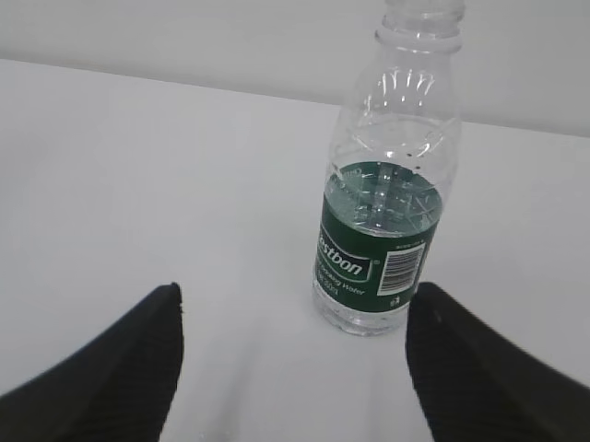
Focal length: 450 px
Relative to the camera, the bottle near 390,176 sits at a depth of 19.2 centimetres.
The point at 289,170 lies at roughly 38.6 centimetres from the camera.
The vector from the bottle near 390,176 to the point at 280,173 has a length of 19.8 centimetres.
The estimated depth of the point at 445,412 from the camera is 9.3 centimetres.
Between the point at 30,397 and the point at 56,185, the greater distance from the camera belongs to the point at 56,185.
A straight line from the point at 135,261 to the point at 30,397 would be 23.0 centimetres long.
